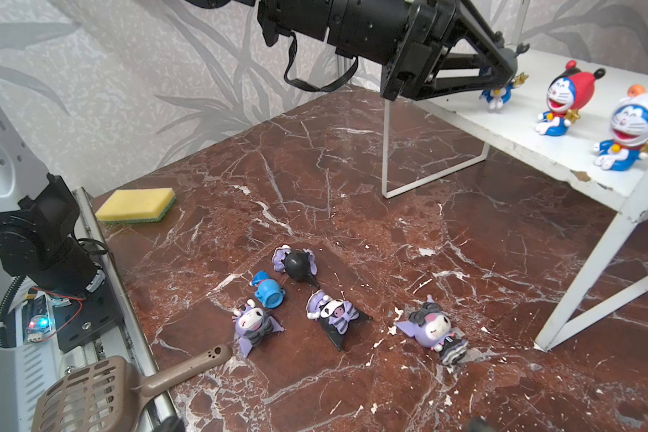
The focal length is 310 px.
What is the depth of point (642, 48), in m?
0.455
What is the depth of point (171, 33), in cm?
63.1
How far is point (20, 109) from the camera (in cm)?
54.9
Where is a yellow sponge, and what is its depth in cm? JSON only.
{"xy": [137, 204], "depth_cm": 53.9}
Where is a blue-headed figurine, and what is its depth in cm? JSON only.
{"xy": [269, 293], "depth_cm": 36.2}
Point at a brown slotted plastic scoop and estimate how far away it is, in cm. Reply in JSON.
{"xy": [82, 414], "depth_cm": 29.0}
